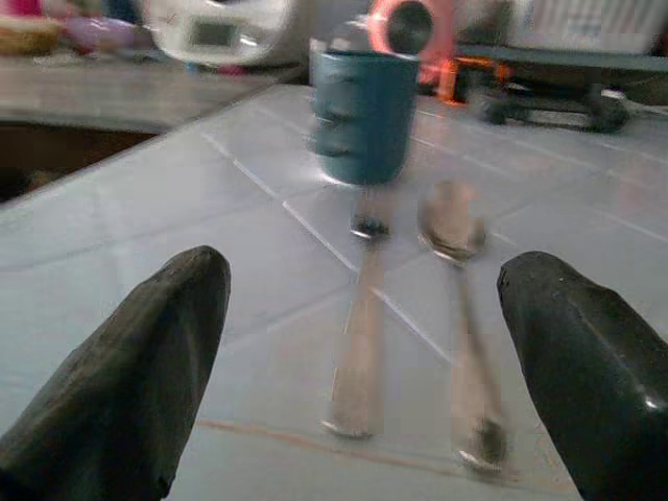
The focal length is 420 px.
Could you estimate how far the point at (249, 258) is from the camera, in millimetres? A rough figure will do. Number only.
218

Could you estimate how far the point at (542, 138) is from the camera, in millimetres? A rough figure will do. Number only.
505

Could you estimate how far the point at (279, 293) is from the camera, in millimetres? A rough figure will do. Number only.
191

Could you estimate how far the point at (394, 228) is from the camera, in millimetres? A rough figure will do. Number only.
261

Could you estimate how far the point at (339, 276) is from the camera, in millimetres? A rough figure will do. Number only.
207

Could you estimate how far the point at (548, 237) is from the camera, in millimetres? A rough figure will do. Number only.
270

